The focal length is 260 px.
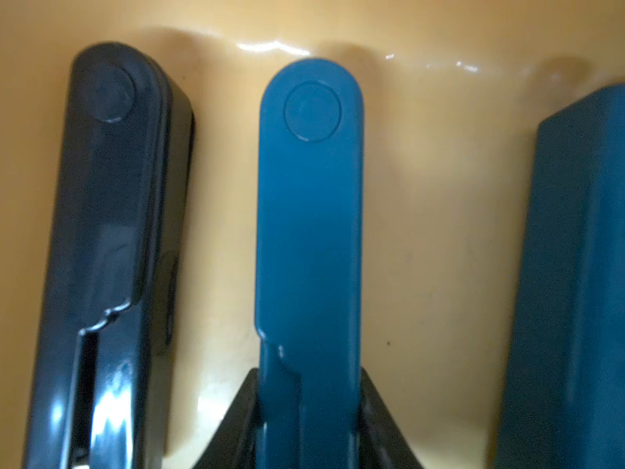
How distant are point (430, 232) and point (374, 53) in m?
0.063

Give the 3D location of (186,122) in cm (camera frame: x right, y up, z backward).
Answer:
(-4.5, 3.7, -9.1)

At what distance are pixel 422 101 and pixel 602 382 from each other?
9.2 cm

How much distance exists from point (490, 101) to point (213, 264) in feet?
0.382

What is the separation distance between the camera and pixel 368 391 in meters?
0.080

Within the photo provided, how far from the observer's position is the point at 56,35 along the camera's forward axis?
0.302 ft

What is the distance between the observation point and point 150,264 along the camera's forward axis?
0.081 m

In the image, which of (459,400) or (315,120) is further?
(459,400)

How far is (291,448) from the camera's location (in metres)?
0.070

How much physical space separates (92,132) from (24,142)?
0.043 meters

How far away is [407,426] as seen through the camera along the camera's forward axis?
0.098 metres

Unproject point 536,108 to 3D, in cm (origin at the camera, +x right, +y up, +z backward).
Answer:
(7.9, 4.1, -9.3)

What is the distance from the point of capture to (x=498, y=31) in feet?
0.290

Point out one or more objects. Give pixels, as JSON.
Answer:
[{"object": "dark teal pliers", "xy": [309, 203]}]

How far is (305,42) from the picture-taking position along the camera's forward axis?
0.093m

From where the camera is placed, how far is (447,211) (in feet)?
0.315

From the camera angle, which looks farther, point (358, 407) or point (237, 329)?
point (237, 329)
